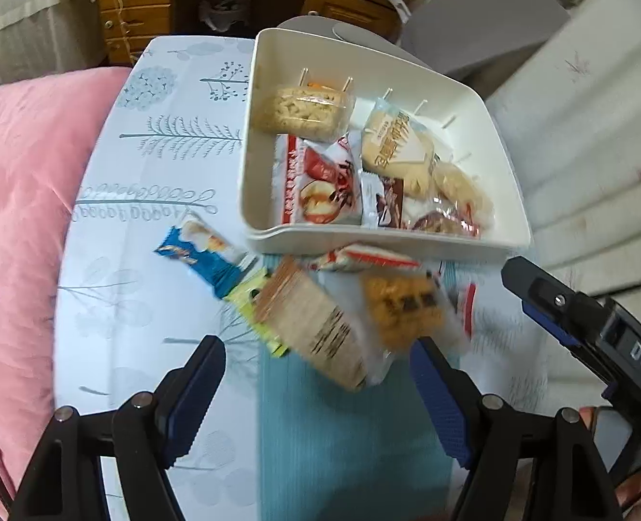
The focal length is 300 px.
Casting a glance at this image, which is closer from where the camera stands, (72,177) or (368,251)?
(368,251)

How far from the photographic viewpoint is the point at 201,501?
0.19 metres

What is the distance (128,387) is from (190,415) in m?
0.20

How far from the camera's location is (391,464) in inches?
10.11

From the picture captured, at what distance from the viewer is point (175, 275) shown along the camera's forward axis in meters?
0.25

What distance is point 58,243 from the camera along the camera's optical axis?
335 millimetres

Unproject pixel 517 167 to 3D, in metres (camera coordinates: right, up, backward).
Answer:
(0.395, 0.186, -0.481)

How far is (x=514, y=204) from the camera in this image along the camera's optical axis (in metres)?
0.31

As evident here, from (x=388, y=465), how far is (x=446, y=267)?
241 millimetres

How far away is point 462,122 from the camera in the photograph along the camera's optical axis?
14.95 inches

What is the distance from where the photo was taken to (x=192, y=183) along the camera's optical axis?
10.82 inches

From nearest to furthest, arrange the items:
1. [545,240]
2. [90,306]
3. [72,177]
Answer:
[90,306] < [72,177] < [545,240]

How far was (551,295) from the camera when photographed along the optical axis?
0.11 meters

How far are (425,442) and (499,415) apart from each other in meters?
0.27

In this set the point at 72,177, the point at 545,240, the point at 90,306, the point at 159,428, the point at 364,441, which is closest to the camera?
the point at 159,428

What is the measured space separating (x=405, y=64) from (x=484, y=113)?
5.23 inches

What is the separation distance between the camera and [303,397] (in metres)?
0.25

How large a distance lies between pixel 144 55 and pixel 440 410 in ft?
1.65

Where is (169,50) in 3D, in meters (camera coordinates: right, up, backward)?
(-0.218, 0.309, -0.312)

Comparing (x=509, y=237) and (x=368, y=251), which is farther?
(x=509, y=237)

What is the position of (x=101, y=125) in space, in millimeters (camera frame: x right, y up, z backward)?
(-395, 246, -388)

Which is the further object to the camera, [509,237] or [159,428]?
[509,237]

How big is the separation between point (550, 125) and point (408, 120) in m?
0.33
